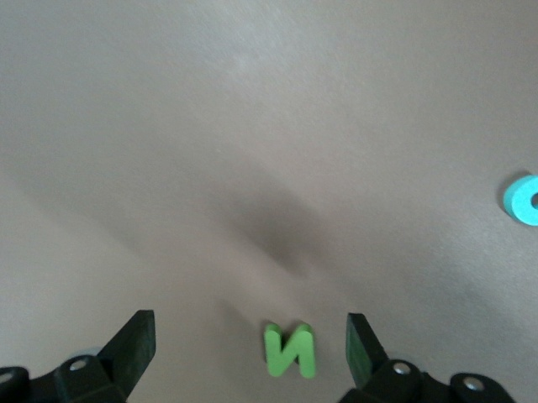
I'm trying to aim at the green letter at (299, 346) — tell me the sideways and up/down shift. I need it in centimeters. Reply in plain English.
2.8 cm to the right and 2.9 cm down, roughly.
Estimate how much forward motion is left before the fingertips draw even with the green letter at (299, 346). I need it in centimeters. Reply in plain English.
Something like 3.6 cm.
